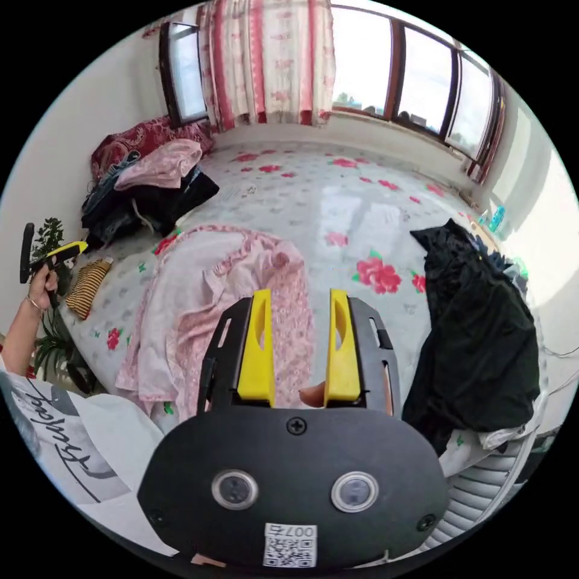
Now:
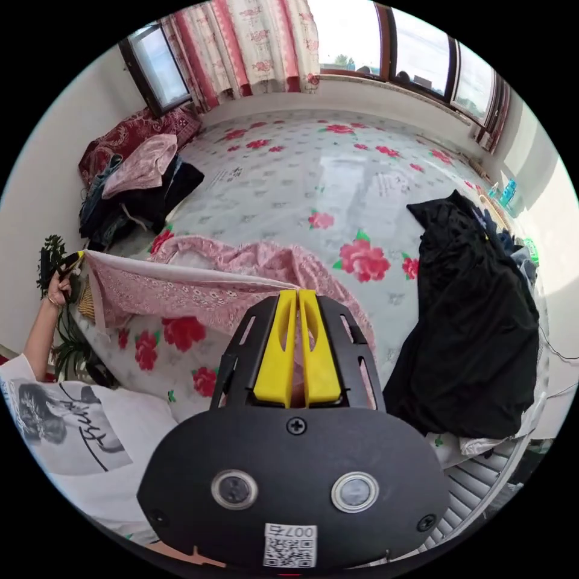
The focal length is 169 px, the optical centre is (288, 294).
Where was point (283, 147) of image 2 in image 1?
[294, 174]
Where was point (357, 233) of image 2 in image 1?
[370, 251]
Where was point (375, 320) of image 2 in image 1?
[392, 328]
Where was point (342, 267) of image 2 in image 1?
[360, 280]
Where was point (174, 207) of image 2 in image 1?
[185, 213]
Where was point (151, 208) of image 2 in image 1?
[162, 209]
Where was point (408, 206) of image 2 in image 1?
[411, 232]
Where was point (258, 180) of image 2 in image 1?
[273, 199]
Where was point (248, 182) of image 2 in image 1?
[262, 200]
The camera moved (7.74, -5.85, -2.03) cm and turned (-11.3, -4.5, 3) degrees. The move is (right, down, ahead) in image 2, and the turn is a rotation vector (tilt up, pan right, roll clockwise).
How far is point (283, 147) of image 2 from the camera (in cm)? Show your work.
Same point in image 1: (294, 174)
Lens distortion: too large to triangulate
Depth by eye: about 64.4 cm
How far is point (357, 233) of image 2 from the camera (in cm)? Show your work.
Same point in image 1: (370, 251)
Lens distortion: too large to triangulate
Depth by eye: about 43.1 cm
